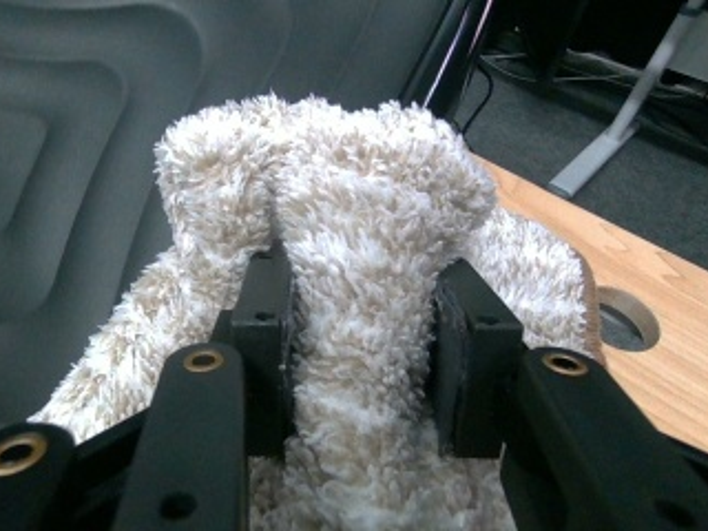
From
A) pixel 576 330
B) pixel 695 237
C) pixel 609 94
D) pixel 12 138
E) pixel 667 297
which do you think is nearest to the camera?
pixel 576 330

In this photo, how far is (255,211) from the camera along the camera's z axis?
0.316 feet

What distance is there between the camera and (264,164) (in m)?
0.099

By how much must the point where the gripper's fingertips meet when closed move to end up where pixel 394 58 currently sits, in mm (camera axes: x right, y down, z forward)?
(15, -71, 39)

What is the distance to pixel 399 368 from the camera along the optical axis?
0.282 feet

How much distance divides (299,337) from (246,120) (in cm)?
5.1

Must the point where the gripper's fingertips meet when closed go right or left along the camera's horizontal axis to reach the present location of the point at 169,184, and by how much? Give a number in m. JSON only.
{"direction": "left", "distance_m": 0.038}

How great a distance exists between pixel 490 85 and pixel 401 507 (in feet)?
5.799

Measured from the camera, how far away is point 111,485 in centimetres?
6.0

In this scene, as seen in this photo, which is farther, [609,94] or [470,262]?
[609,94]

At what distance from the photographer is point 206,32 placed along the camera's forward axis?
15.2cm

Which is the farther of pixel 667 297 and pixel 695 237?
pixel 695 237

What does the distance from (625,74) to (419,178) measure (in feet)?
6.774

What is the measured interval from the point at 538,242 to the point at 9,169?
0.490 ft

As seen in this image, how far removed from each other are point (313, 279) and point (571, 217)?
344 mm

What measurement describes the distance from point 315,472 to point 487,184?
2.61 inches

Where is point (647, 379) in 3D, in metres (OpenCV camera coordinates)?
(0.170, 0.067, 0.297)

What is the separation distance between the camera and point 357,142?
98 mm

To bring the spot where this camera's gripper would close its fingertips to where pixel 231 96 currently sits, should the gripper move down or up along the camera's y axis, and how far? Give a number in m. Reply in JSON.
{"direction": "up", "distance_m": 0.061}

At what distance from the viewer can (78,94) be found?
143 millimetres

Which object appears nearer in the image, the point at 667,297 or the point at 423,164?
the point at 423,164

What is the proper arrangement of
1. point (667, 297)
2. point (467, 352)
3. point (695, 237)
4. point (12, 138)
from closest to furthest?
point (467, 352)
point (12, 138)
point (667, 297)
point (695, 237)

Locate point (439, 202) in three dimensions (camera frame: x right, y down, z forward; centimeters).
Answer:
(1.7, -1.3, 9.7)

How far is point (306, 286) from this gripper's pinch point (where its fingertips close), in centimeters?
2.4

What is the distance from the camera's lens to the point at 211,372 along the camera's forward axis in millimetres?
65

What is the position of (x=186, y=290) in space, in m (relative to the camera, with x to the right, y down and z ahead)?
(-0.034, 0.005, 0.094)

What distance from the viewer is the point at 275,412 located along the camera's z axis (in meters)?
0.076
